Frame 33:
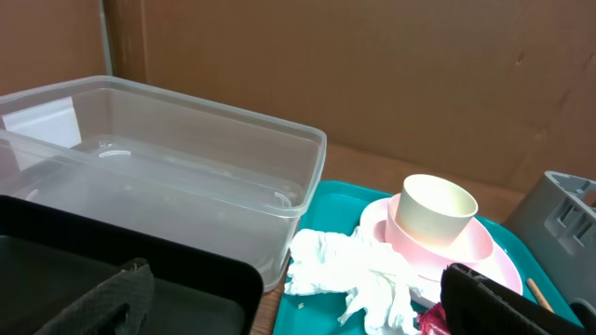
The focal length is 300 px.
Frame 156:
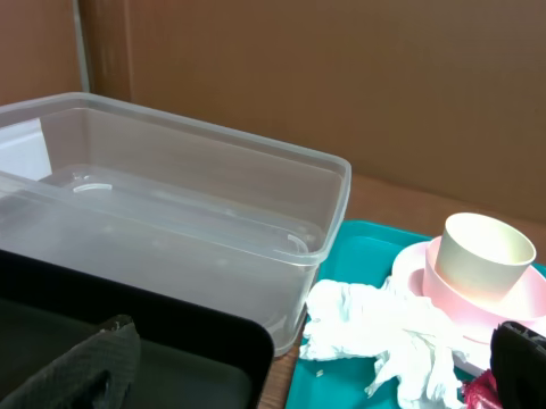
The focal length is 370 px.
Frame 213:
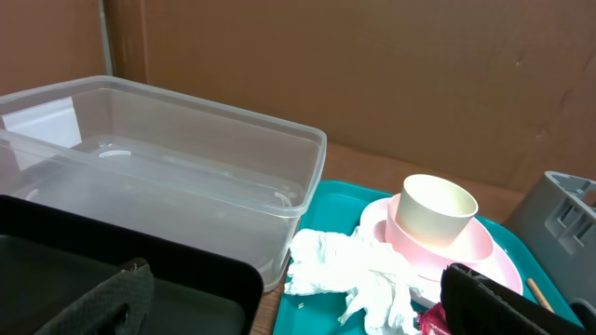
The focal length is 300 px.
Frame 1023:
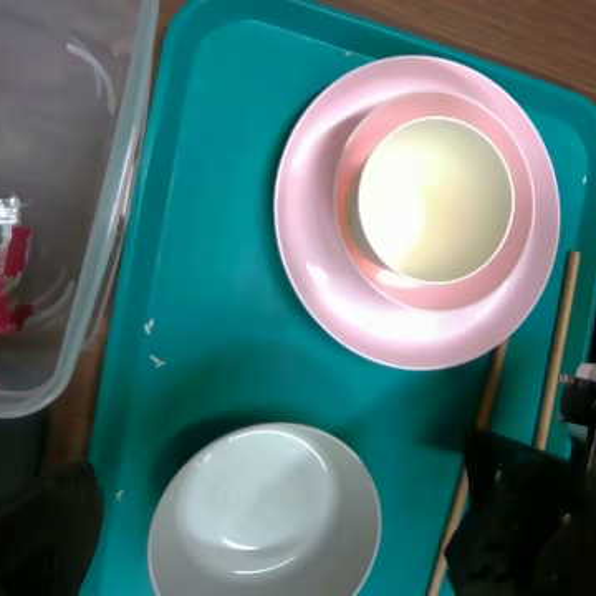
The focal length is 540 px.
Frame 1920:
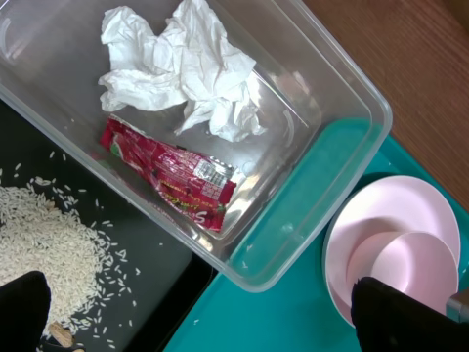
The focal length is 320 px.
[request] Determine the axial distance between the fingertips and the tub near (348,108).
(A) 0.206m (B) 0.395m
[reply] A
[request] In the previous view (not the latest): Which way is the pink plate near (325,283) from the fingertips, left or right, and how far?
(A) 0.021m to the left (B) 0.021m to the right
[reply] A
